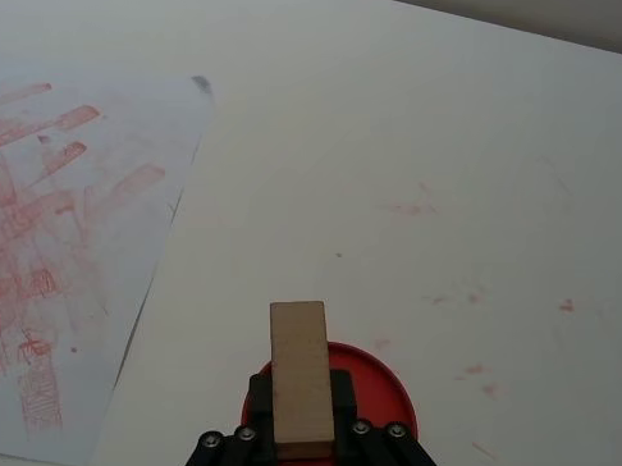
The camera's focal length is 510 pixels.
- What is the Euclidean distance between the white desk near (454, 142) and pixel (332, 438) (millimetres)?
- About 190 millimetres
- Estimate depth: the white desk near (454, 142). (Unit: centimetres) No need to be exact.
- About 28 centimetres
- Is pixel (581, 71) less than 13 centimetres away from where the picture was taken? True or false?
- False
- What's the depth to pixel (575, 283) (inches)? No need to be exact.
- About 10 inches
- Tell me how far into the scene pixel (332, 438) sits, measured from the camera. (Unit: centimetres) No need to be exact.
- About 15 centimetres
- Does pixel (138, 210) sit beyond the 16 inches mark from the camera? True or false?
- False
